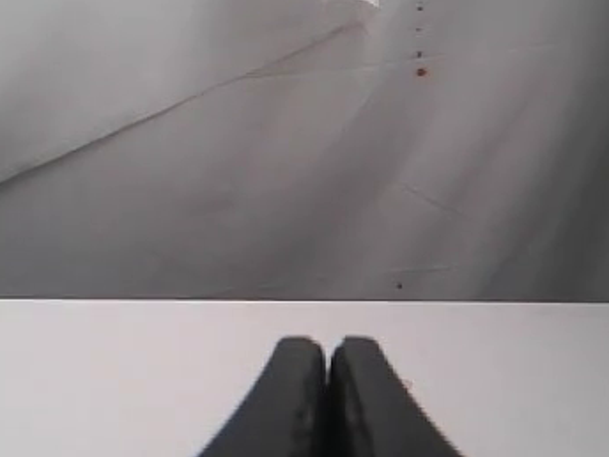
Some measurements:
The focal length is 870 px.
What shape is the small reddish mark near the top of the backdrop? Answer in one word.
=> Round
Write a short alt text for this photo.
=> Gripper over a bare surface by a creased sheet
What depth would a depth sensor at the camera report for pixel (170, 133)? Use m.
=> Close to 0.940 m.
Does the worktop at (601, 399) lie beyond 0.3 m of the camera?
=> Yes.
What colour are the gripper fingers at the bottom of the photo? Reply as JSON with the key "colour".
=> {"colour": "black"}
